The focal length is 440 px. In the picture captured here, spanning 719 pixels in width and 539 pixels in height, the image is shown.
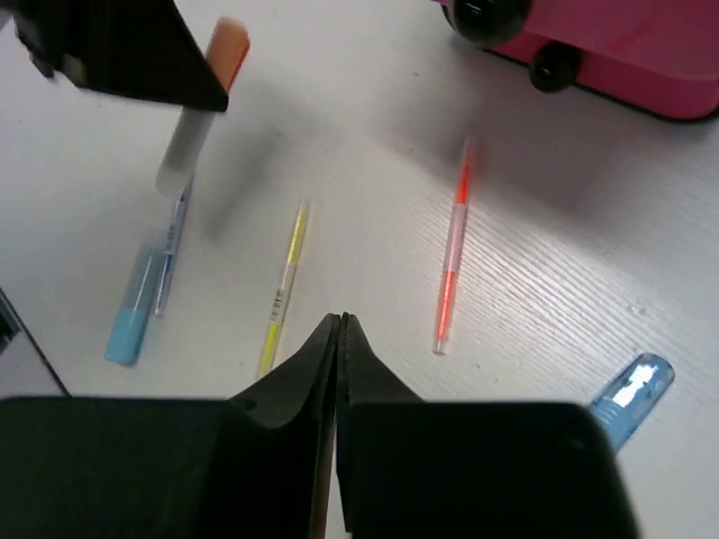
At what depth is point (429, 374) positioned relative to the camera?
0.953 feet

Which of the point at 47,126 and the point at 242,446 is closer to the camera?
the point at 242,446

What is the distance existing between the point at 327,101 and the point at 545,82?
0.572ft

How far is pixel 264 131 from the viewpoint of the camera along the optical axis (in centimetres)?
38.4

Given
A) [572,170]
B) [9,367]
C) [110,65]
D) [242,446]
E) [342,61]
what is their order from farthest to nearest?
[9,367] > [342,61] > [572,170] > [110,65] > [242,446]

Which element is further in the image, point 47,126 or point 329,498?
point 47,126

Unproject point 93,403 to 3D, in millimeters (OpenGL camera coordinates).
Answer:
(-21, -10, -34)

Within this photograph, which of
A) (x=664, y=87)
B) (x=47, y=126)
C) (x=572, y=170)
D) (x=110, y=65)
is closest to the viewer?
(x=110, y=65)

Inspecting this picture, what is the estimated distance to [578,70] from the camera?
27.3cm

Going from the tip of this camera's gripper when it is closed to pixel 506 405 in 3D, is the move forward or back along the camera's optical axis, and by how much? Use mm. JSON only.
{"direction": "back", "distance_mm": 115}

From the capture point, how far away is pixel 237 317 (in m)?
0.348

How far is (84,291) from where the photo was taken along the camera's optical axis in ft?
1.340

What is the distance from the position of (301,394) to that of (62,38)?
0.209 meters

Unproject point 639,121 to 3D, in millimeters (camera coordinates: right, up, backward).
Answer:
(183, 101, -285)

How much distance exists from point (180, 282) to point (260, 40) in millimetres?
238

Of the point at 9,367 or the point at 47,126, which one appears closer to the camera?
the point at 9,367

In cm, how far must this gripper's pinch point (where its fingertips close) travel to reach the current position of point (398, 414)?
11.6

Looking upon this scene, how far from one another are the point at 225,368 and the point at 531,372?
22.2cm

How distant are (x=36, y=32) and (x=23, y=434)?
229mm

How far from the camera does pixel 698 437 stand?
0.237 meters

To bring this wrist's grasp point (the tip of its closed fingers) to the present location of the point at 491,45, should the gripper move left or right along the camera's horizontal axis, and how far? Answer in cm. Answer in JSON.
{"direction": "right", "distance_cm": 5.8}

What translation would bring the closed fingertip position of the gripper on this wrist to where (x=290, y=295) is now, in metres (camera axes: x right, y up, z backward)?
(-0.047, 0.001, -0.188)

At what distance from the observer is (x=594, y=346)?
26.3 centimetres

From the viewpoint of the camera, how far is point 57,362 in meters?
0.398

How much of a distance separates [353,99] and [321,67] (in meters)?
0.048

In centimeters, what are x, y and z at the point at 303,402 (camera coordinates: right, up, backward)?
(-1.0, -2.2, -7.7)

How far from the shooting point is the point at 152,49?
0.755 feet
